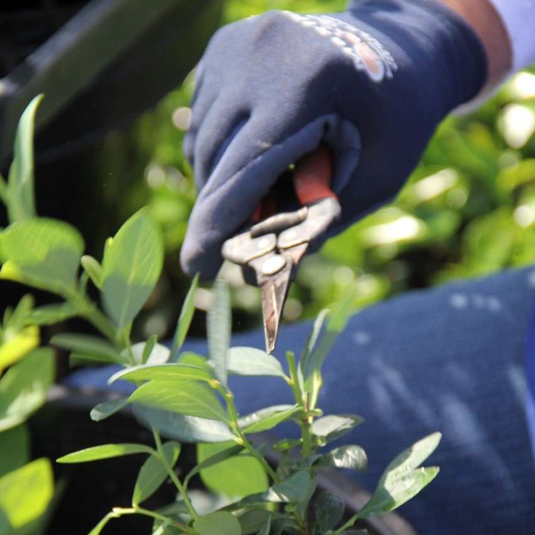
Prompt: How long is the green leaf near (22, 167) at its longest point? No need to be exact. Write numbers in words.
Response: Fifty-six millimetres

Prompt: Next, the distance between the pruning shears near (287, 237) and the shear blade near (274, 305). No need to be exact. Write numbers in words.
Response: Fifty-three millimetres

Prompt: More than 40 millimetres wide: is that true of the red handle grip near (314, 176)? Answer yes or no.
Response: No

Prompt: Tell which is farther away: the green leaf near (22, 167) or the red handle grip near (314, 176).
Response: The red handle grip

